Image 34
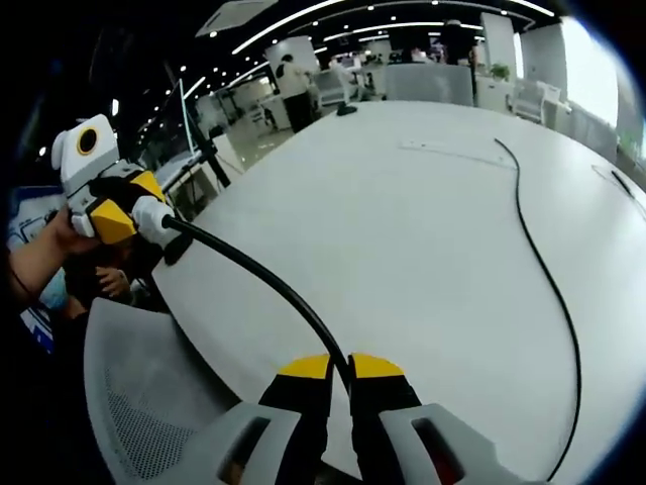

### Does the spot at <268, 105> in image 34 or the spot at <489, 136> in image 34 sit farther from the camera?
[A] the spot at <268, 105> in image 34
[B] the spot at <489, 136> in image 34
A

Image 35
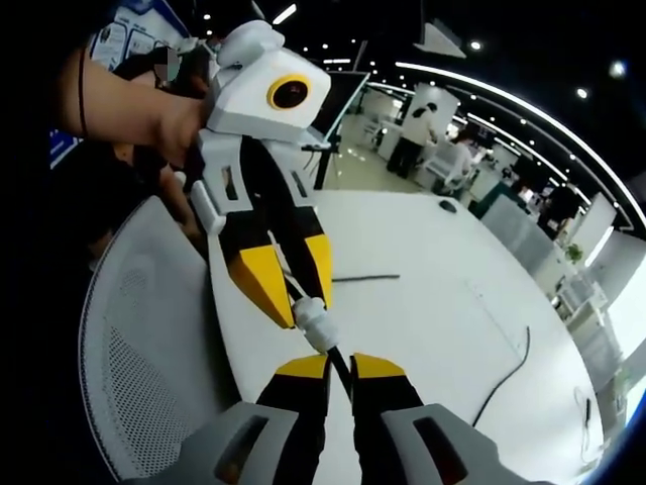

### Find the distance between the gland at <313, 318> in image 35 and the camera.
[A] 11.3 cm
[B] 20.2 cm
A

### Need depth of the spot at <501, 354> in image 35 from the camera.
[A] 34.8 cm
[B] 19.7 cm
A

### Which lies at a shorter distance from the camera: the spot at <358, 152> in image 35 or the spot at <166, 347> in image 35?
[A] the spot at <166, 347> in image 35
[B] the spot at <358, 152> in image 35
A

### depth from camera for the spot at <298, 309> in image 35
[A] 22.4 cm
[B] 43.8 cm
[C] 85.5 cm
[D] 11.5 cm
D

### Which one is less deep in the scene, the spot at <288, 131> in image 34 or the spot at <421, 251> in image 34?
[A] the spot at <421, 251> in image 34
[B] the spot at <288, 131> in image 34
A

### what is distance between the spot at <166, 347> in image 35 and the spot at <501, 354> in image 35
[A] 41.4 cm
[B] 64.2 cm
B

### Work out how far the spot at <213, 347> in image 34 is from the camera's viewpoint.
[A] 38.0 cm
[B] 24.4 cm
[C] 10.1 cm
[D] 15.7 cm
B

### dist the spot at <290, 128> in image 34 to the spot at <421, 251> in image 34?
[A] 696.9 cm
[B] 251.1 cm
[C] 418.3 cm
C

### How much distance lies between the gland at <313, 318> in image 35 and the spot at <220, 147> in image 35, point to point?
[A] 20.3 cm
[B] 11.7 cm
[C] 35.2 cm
B

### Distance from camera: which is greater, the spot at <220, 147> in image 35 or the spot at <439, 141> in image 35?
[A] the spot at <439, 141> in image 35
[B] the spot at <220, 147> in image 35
A

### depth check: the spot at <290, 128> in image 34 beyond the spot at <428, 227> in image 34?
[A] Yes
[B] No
A

